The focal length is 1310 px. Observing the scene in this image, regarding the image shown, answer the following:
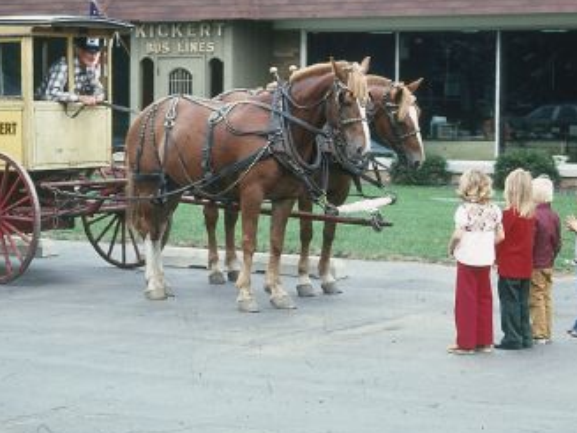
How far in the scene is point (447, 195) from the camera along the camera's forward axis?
926 inches

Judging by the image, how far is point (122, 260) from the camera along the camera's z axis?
49.8 ft

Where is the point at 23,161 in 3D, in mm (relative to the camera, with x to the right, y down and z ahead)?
(-2712, -562, 13502)

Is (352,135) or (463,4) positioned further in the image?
(463,4)

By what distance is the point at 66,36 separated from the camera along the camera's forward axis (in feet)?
45.3

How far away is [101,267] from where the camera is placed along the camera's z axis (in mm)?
15087

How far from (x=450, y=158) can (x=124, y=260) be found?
1199 cm

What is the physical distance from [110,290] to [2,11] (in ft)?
52.6

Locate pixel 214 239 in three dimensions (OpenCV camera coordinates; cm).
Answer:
(-78, 24, 1388)

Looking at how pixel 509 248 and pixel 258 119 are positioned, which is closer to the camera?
pixel 509 248

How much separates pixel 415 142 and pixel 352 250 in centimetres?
426

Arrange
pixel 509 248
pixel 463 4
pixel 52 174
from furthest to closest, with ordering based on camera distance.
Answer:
pixel 463 4 → pixel 52 174 → pixel 509 248

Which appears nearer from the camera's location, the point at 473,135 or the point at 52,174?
the point at 52,174

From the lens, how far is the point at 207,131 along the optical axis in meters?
12.5

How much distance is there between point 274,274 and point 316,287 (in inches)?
66.7

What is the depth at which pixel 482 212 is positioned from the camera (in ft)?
32.5

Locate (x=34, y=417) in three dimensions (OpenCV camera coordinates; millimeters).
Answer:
(-1499, 1186, 7833)

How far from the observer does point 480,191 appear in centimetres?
988

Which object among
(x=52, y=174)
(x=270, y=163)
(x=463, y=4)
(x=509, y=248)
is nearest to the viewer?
(x=509, y=248)

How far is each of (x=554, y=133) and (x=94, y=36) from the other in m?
12.8

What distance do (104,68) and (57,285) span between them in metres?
2.52

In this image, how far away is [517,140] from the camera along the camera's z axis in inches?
987

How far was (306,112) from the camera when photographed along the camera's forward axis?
12128 millimetres
